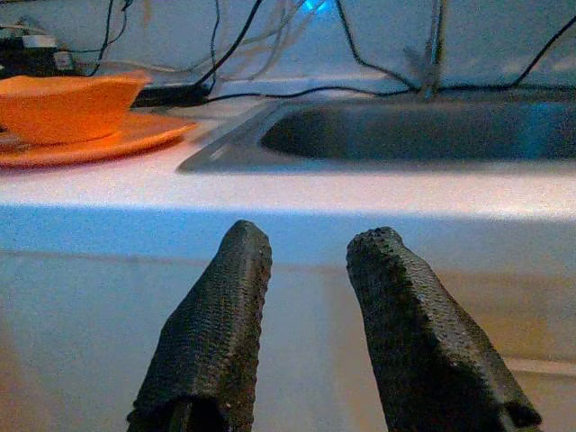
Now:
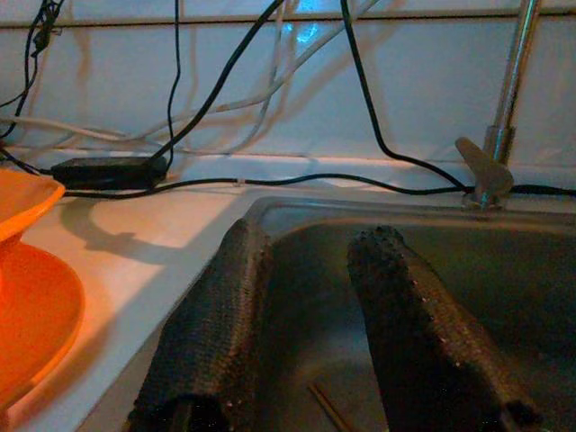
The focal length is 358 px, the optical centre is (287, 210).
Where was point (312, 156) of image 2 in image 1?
[312, 75]
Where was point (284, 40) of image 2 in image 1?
out of view
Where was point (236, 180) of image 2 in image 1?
[259, 94]
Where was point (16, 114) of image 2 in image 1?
[99, 58]
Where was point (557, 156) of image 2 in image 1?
[478, 63]
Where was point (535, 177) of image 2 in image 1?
[464, 79]
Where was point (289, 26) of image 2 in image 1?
out of view
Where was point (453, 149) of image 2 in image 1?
[408, 64]
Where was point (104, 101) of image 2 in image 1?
[162, 44]
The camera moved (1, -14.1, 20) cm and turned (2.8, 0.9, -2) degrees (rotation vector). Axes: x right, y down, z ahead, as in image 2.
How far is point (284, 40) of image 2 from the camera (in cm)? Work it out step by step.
In image 1: out of view, so can't triangulate
Estimated depth: about 40.2 cm
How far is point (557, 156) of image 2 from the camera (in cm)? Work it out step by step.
In image 1: (478, 63)
Lens distortion: small
Corrected for the turn = (478, 63) rotated by (-2.8, -0.9, 2) degrees = (472, 91)
Shift in x = 472 - 557 = -85 px
Pixels from centre = 472 - 287 = 185 px
Depth = (focal length * move right - pixels from centre * move ahead) / shift = (358 * 1 - 185 * 20) / (-85) = (358 - 3700) / (-85) = -3342 / (-85) = 39.3 cm
